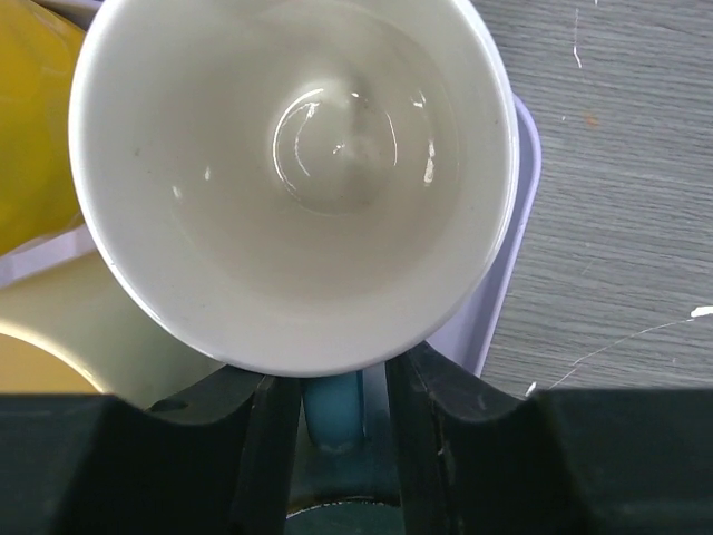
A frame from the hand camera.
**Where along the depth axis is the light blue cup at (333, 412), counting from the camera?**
About 11.7cm.

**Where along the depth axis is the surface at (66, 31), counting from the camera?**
About 14.8cm.

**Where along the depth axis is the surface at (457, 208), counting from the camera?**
About 9.9cm.

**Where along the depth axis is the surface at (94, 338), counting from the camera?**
About 11.2cm.

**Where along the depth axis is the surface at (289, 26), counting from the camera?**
About 11.0cm.

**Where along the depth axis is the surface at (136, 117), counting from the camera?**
About 9.2cm.

